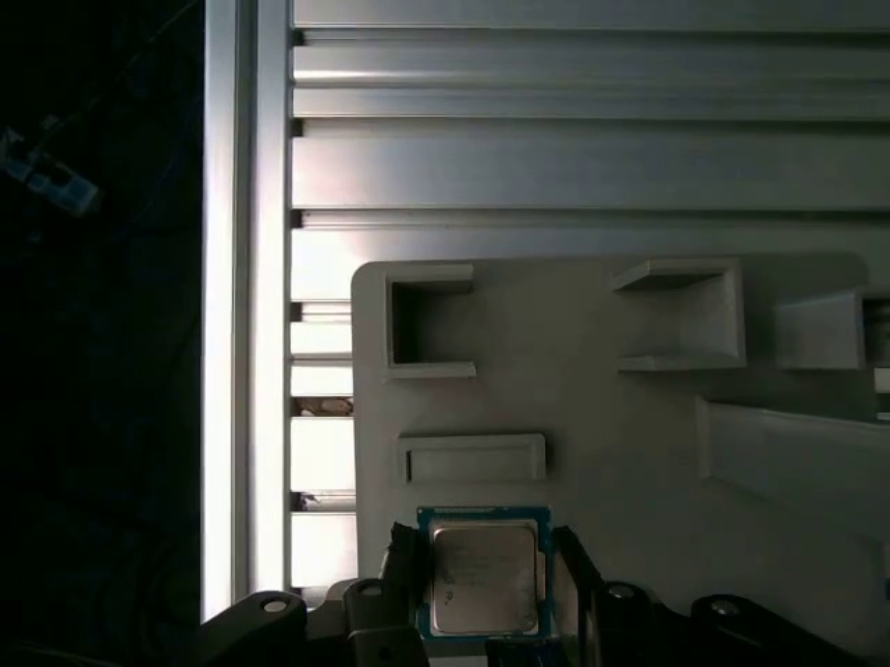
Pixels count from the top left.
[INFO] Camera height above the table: 23 cm
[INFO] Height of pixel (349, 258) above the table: 0 cm
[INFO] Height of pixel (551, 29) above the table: 0 cm
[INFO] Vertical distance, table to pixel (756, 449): 4 cm
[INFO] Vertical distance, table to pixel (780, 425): 6 cm
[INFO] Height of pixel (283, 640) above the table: 13 cm
